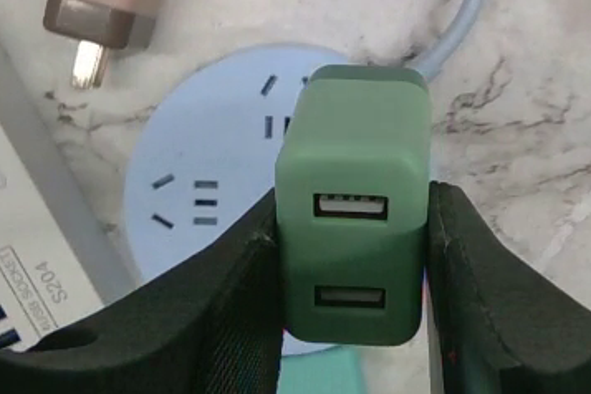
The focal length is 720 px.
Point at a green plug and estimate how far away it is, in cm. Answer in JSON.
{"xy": [353, 204], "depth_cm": 12.2}
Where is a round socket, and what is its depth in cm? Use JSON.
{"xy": [201, 177], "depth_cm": 24.2}
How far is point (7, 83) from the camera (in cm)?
24.8
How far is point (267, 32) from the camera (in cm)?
26.8
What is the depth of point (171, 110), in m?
0.24
